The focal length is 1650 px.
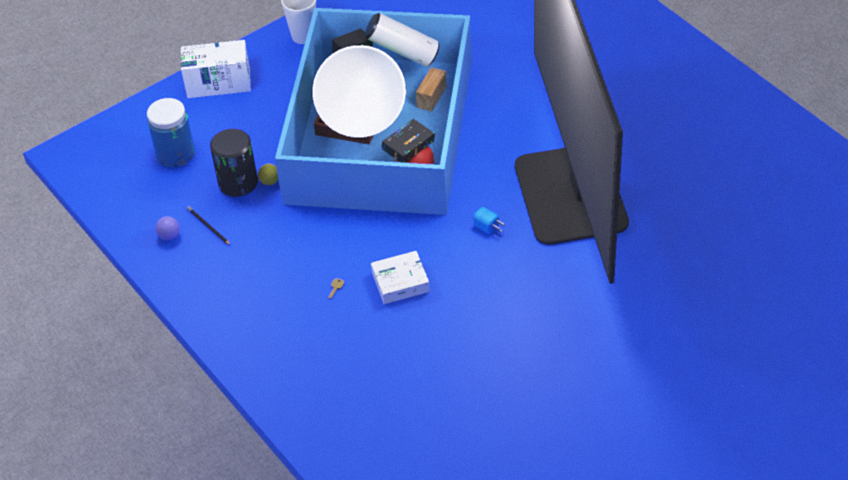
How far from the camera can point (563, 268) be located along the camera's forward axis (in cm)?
286.0

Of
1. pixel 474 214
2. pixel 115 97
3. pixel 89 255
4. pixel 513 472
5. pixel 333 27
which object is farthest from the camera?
pixel 115 97

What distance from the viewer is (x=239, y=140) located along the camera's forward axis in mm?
2949

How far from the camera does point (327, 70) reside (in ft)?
9.823

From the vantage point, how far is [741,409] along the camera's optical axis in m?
2.649

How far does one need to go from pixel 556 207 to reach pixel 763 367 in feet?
1.575

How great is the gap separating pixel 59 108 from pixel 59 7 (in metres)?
0.424

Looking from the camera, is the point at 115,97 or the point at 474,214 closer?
the point at 474,214

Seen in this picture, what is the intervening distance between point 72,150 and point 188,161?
0.230 m

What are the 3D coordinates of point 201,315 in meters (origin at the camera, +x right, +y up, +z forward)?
(-0.382, -0.130, 2.832)

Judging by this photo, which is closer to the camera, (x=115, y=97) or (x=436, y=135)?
(x=436, y=135)

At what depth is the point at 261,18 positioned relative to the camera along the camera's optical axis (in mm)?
4711

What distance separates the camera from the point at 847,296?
278.8 cm

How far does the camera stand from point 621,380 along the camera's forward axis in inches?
106.22

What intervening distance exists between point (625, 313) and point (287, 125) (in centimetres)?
69.1

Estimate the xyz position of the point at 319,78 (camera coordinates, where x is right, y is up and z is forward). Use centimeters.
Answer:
(-18.9, 29.2, 298.3)

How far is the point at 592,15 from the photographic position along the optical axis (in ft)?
10.775

